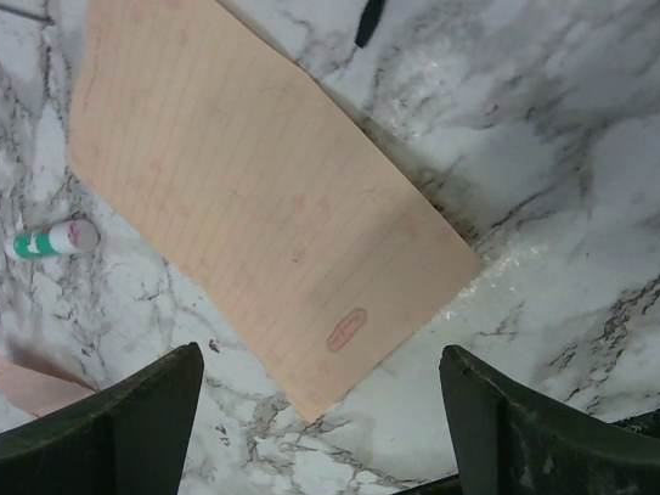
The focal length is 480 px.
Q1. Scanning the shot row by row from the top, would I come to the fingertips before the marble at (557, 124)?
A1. no

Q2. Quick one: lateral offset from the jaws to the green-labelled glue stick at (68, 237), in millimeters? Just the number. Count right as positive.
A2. -154

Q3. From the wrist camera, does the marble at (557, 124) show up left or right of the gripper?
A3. right

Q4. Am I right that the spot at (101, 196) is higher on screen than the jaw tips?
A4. yes

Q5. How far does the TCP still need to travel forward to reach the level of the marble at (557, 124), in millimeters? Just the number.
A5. 62

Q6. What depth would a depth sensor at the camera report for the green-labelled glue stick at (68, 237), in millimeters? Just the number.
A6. 282

